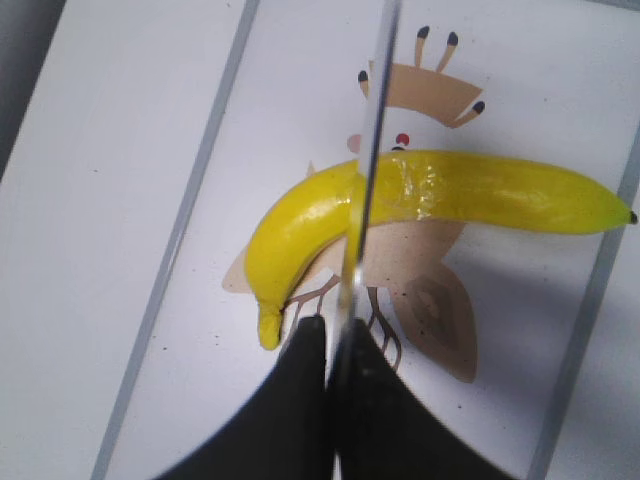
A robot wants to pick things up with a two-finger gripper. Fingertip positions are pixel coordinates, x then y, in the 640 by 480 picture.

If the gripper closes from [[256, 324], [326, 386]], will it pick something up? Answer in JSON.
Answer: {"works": false, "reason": "slips"}

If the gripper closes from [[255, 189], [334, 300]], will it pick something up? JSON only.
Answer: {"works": true}

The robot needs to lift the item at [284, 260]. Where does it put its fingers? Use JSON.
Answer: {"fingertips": [[250, 219], [334, 277]]}

